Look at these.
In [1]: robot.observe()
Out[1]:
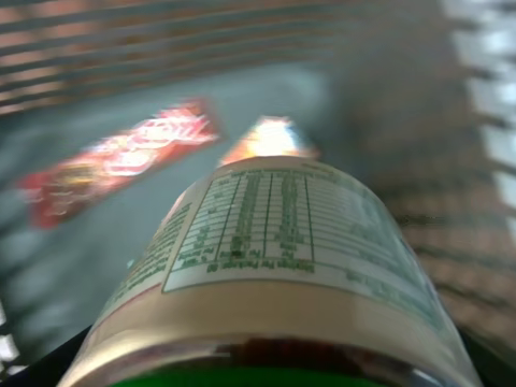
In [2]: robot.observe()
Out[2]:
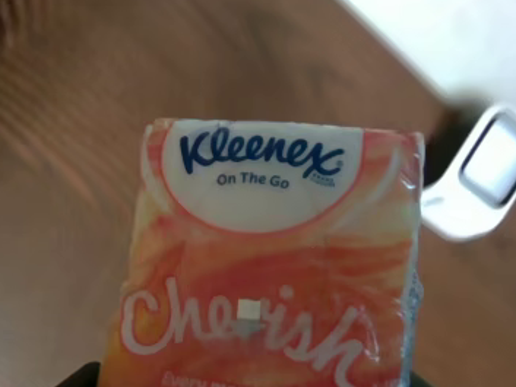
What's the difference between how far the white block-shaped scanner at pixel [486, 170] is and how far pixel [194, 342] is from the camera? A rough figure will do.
43 cm
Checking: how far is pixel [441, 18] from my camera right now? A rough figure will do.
51 cm
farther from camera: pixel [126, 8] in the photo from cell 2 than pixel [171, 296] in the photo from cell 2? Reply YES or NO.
YES
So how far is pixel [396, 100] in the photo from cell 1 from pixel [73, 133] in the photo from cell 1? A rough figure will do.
30 cm
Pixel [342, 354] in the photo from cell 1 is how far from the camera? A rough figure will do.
5 cm
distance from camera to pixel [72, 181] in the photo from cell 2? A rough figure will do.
40 cm
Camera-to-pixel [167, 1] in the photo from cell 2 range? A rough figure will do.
46 cm
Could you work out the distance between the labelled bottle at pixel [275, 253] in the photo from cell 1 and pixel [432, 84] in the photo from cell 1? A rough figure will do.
26 cm
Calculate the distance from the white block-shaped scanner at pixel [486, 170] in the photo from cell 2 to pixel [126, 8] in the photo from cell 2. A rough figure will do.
39 cm
